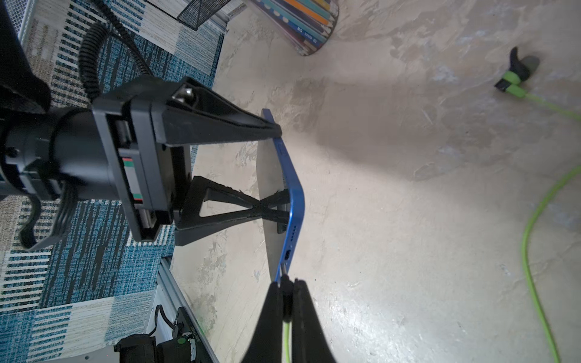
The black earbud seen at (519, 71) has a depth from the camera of 0.154 m.
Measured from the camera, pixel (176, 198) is 0.175 m away.
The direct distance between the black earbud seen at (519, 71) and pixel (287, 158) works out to 0.188 m.
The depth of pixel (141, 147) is 0.118 m.
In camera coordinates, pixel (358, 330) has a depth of 0.216 m.
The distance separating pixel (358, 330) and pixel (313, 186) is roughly 0.163 m.
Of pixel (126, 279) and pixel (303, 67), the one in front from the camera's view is pixel (303, 67).
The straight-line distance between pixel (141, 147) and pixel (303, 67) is 0.301 m.
